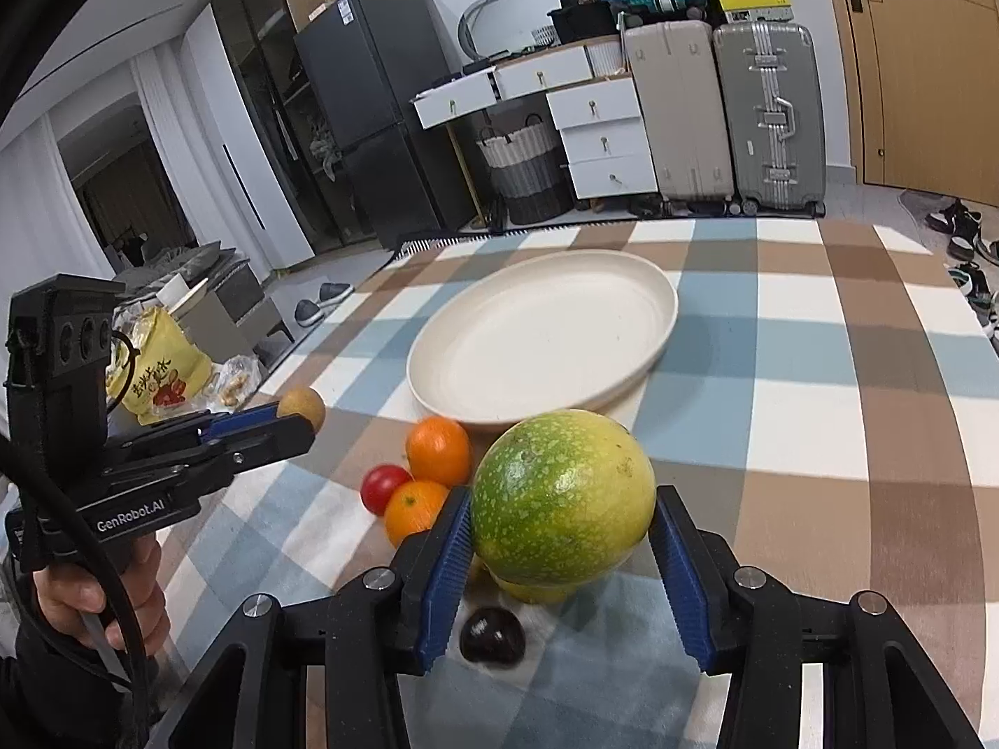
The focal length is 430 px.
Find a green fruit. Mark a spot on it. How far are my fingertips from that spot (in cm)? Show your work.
Where the fingertips would meet: pixel (566, 510), depth ≈ 12.9 cm
Green fruit: pixel (562, 512), depth ≈ 9.1 cm
Ahead = object depth - fingertip depth = 9.1 - 12.9 = -3.8 cm
Right of the fingertips ≈ -0.1 cm
Down from the fingertips ≈ -1.0 cm
Total distance = √(ahead² + right² + down²) = √((-3.8)² + (-0.1)² + (-1.0)²) = 3.9 cm
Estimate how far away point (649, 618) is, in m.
0.16
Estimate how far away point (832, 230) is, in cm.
34.4
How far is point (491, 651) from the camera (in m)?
0.14
